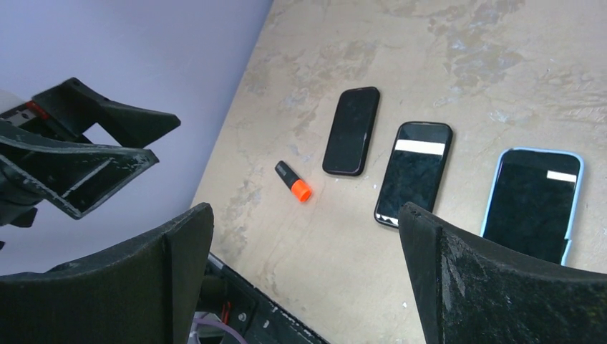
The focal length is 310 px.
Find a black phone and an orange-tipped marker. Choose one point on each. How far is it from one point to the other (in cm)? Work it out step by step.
Black phone: pixel (344, 159), depth ≈ 49.8 cm
Orange-tipped marker: pixel (295, 184), depth ≈ 54.0 cm
Offset across the image ≈ 8.9 cm
Depth offset = 54.0 − 49.8 = 4.2 cm
Total distance = √(offset across the image² + depth offset²) = √(8.9² + 4.2²) = 9.8 cm
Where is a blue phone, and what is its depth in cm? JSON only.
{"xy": [530, 214], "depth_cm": 32.2}
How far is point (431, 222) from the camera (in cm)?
11.3
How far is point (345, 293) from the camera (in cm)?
44.1
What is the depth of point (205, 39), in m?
0.747
